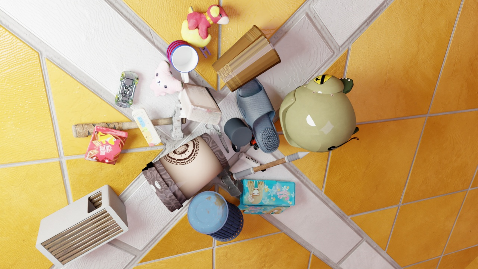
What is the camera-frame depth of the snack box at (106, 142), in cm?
98.9
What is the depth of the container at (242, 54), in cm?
100.4
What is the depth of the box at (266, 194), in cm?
129.8
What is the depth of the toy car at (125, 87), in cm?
96.0
